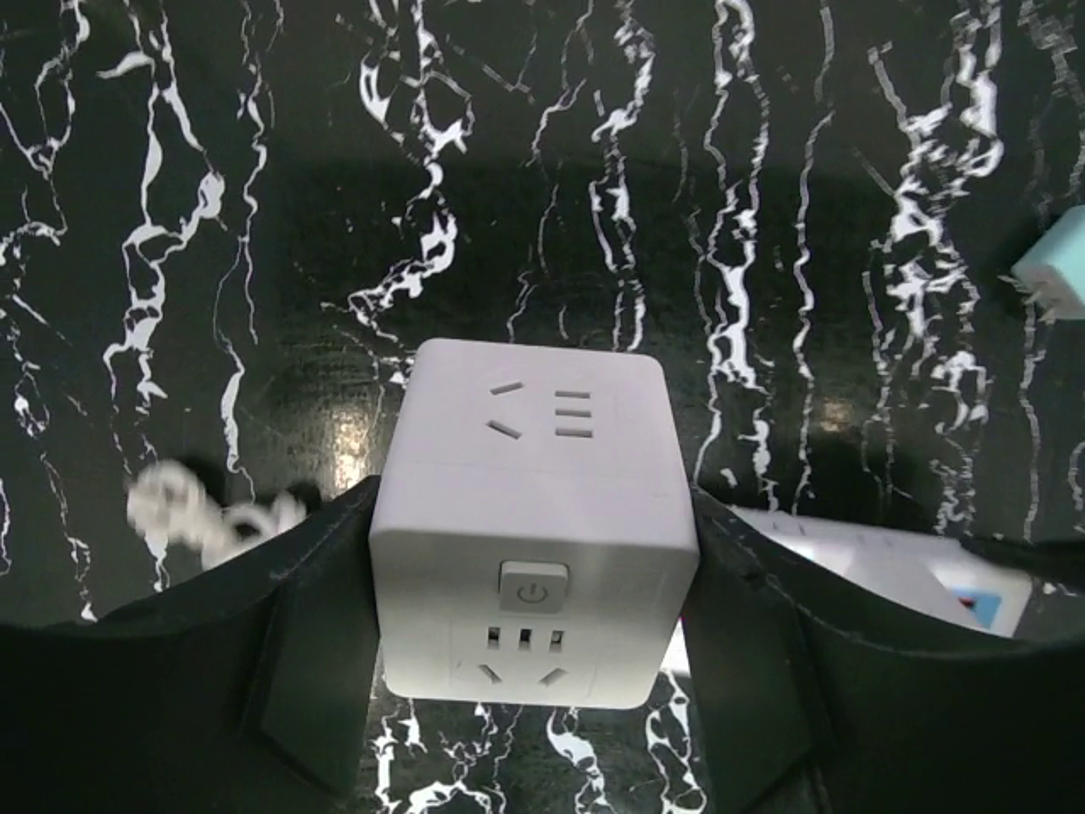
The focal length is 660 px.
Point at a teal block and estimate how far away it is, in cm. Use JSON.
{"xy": [1058, 265], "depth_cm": 32.8}
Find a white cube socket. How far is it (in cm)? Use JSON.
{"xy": [534, 511], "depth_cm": 11.6}
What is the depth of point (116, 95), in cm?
29.2
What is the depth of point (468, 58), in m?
0.31
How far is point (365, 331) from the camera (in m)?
0.32
